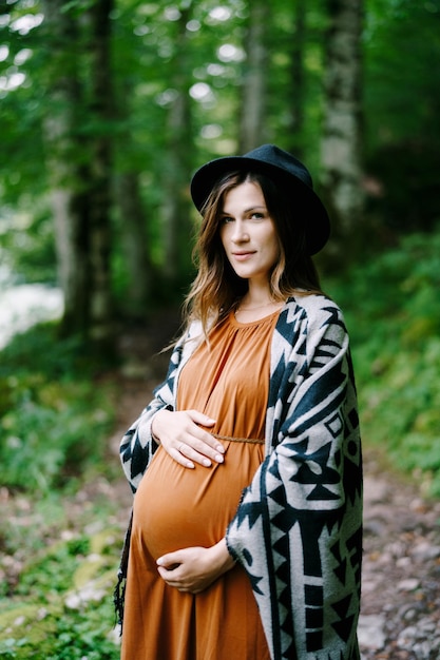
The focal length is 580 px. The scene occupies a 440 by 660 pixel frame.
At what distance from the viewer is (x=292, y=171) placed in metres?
2.01

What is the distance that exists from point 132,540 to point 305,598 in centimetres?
69

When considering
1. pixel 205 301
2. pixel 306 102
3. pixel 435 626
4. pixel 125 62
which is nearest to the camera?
pixel 205 301

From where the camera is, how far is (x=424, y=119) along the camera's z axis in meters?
13.1

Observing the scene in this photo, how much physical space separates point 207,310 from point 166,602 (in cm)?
110

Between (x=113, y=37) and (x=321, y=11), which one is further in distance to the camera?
(x=321, y=11)

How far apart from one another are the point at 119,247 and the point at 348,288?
1051cm

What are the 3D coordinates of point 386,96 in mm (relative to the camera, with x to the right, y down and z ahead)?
(3722, -5217, 12852)

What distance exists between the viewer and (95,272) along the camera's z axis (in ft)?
29.7

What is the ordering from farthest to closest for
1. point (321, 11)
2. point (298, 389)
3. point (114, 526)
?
point (321, 11)
point (114, 526)
point (298, 389)

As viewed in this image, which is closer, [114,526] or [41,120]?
[114,526]

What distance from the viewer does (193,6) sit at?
21.4 feet

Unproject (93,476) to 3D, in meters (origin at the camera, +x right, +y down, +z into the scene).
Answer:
(-1.26, 1.45, 5.73)

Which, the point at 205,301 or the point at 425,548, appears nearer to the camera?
the point at 205,301

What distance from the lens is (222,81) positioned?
484 inches

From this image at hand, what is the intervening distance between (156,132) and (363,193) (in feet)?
11.6

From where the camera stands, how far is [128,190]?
47.1 feet

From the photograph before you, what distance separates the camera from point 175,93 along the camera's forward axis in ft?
43.4

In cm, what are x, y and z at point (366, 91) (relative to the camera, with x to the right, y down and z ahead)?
(333, -542, 1306)

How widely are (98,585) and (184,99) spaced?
1339 centimetres

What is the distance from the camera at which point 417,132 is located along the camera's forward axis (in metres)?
13.5

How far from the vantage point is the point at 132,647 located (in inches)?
81.8

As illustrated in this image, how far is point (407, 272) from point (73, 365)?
510cm
